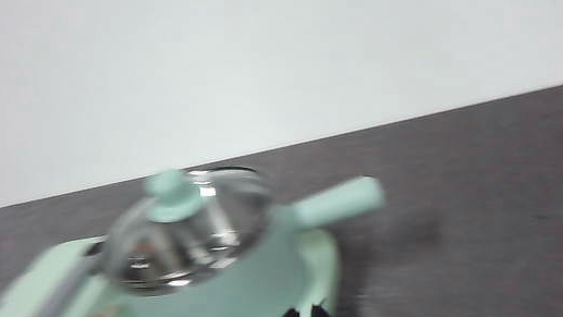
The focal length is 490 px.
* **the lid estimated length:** 0.15 m
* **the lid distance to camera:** 0.39 m
